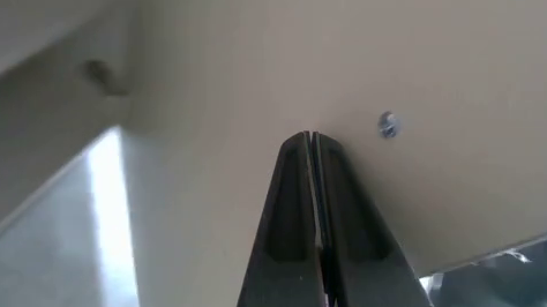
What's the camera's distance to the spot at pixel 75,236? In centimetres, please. 62.4
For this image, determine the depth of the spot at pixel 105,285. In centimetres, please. 61.4
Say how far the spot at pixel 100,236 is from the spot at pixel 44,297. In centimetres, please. 12.0
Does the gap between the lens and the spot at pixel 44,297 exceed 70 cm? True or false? false
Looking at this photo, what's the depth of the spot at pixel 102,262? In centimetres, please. 62.7
